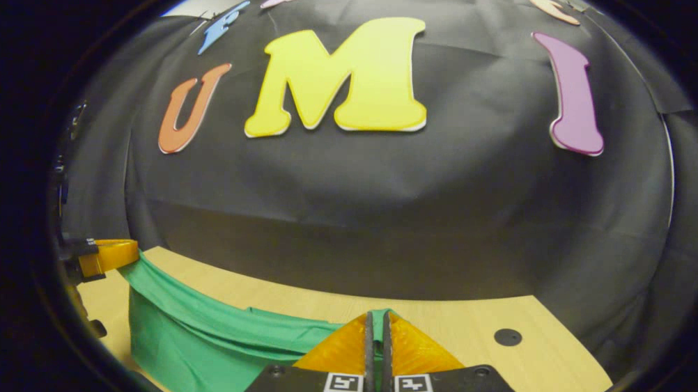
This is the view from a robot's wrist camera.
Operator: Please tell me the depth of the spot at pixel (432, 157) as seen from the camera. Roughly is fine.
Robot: Approximately 32 cm.
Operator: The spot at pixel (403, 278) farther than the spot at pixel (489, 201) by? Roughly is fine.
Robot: Approximately 7 cm.
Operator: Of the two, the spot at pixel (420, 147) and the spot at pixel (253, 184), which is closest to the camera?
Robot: The spot at pixel (420, 147).
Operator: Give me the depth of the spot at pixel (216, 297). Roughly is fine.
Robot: Approximately 36 cm.
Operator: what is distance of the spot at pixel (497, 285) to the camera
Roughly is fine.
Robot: Approximately 33 cm.
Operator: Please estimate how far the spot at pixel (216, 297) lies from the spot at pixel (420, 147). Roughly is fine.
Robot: Approximately 51 cm.
